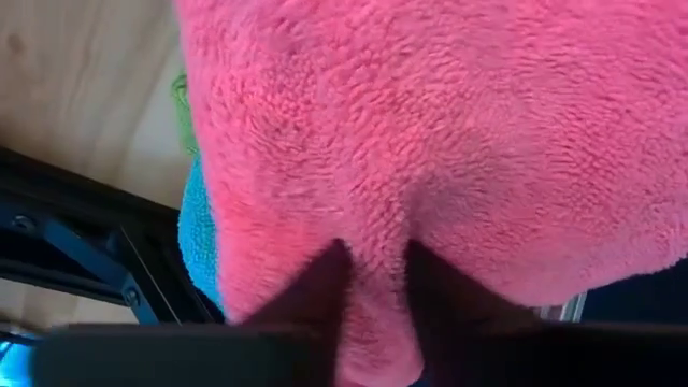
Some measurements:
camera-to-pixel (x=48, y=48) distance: 13.1 centimetres
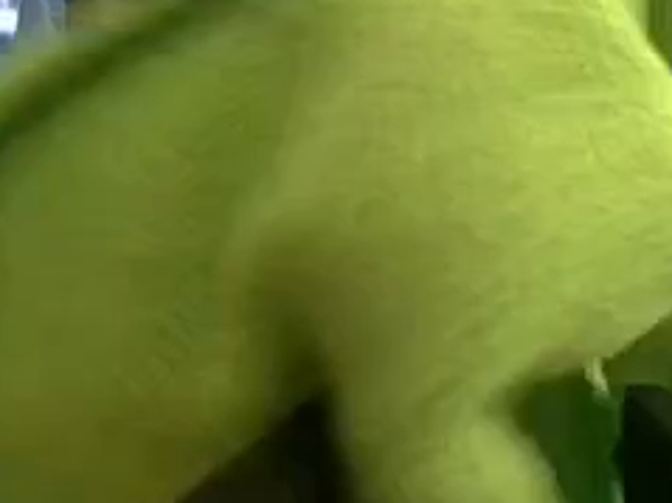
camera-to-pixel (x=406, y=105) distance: 9.6 centimetres
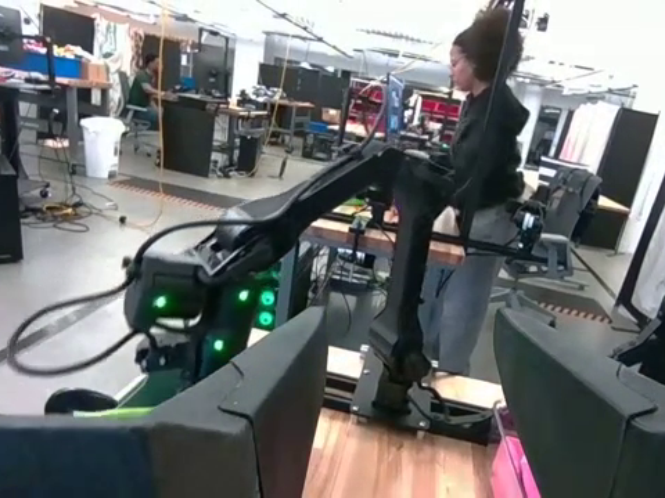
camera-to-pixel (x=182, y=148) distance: 570.5 centimetres
